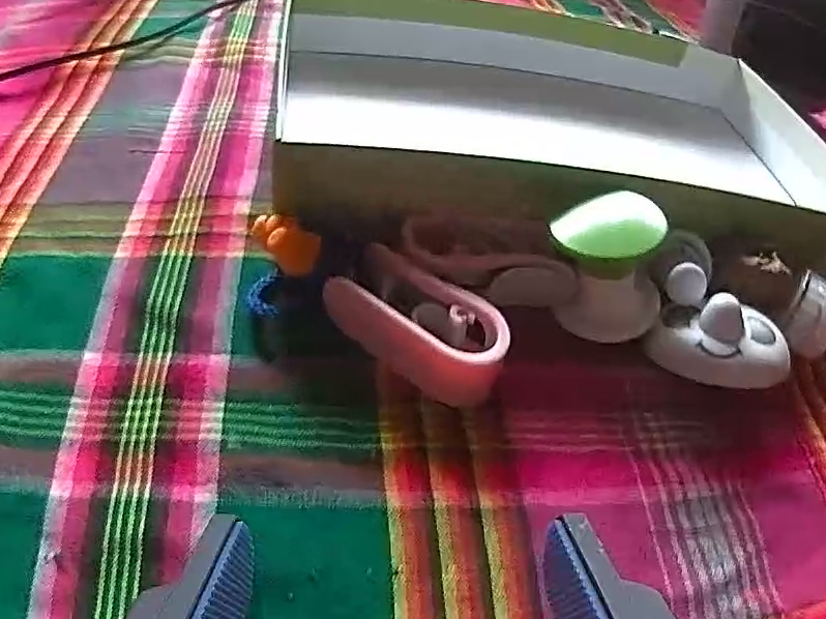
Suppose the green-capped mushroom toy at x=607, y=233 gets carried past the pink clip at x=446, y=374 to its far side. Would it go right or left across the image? left
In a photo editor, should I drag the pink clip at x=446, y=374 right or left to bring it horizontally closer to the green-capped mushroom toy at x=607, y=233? right
